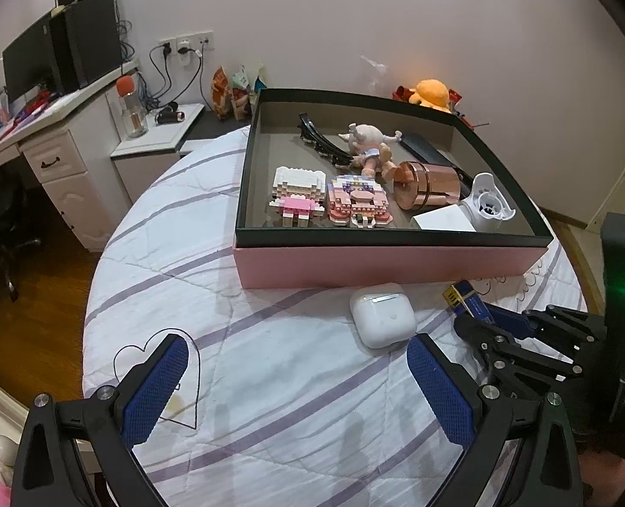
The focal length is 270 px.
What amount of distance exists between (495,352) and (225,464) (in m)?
0.17

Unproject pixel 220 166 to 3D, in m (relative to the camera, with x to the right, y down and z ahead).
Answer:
(-0.097, -0.094, 0.260)

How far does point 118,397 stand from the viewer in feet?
0.18

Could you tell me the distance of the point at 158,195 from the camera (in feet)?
0.74

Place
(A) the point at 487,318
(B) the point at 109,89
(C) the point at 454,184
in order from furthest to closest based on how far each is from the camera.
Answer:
1. (B) the point at 109,89
2. (C) the point at 454,184
3. (A) the point at 487,318

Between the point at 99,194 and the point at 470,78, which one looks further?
the point at 470,78

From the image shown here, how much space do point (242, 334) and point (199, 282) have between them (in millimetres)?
51

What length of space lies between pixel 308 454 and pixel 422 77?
1285mm

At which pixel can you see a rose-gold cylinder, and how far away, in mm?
[429, 185], 213 mm

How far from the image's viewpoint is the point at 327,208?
0.718 feet

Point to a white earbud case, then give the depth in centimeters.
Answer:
(381, 314), 16.1 centimeters

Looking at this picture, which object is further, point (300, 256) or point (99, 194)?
point (99, 194)

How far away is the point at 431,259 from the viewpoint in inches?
6.81

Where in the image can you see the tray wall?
(388, 269)

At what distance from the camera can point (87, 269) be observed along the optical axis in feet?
3.01

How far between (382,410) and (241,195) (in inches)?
6.29

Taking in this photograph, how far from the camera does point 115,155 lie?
0.74 meters

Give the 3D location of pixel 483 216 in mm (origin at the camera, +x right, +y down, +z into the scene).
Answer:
(156, -34, 203)

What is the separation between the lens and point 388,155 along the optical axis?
22.8 cm

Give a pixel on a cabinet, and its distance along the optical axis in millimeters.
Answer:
(87, 166), 617 millimeters

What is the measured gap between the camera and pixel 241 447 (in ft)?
0.38
